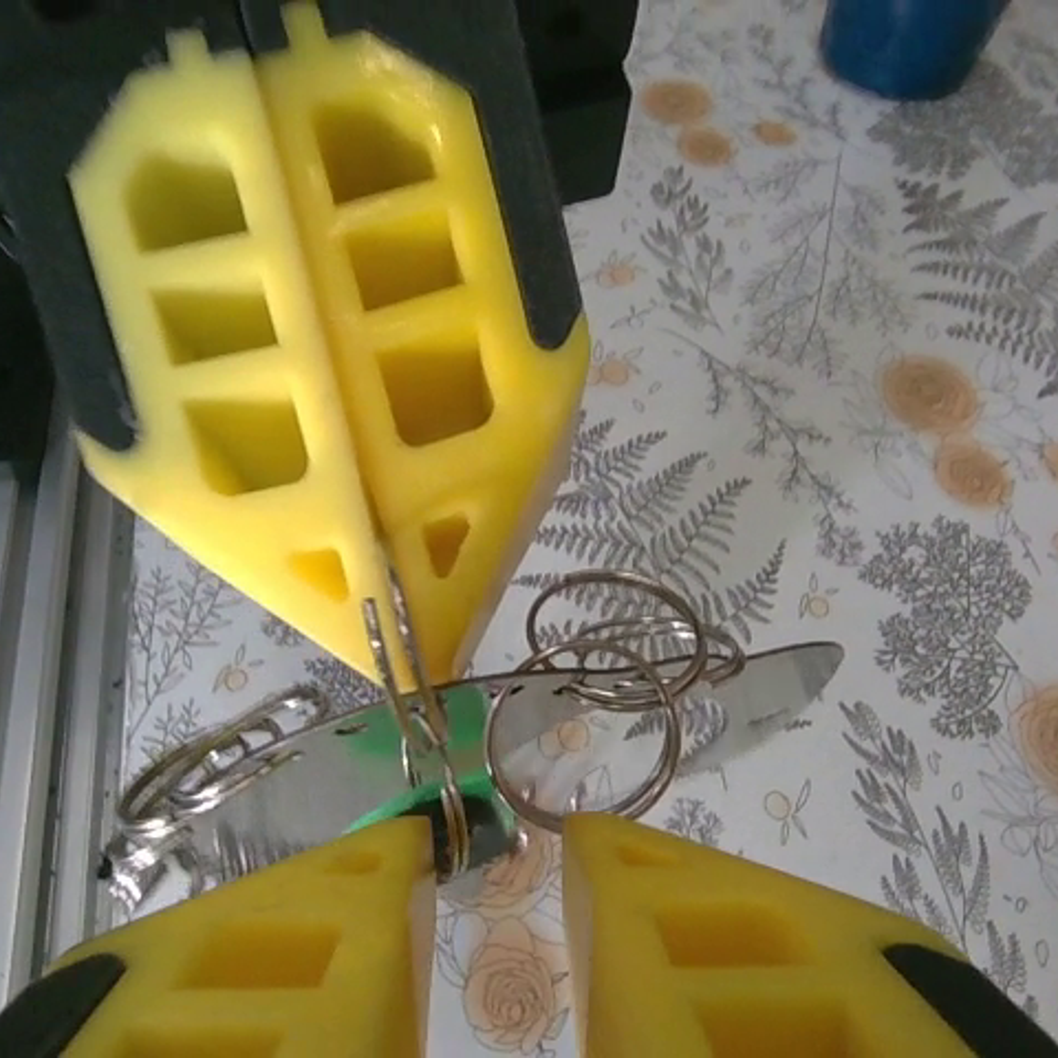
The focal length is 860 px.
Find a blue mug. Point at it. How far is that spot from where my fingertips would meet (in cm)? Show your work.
Where the fingertips would meet: pixel (500, 856), depth ≈ 9.3 cm
Blue mug: pixel (902, 49), depth ≈ 43.0 cm
Ahead = object depth - fingertip depth = 43.0 - 9.3 = 33.7 cm
Right of the fingertips ≈ 20.8 cm
Down from the fingertips ≈ -27.8 cm
Total distance = √(ahead² + right² + down²) = √(33.7² + 20.8² + (-27.8)²) = 48.4 cm
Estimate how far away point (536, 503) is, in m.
0.09
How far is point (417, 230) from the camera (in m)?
0.08
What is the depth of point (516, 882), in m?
0.26
